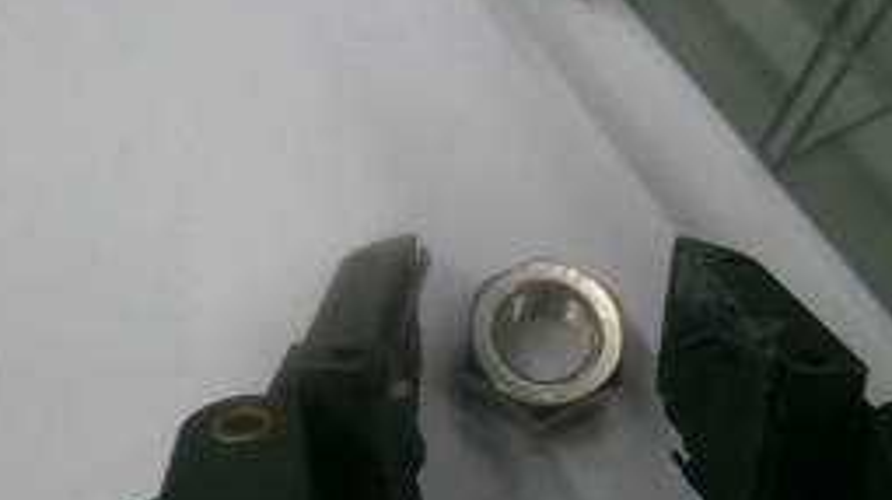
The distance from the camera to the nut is 11.3 centimeters.
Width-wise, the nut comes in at 2.0 centimeters.
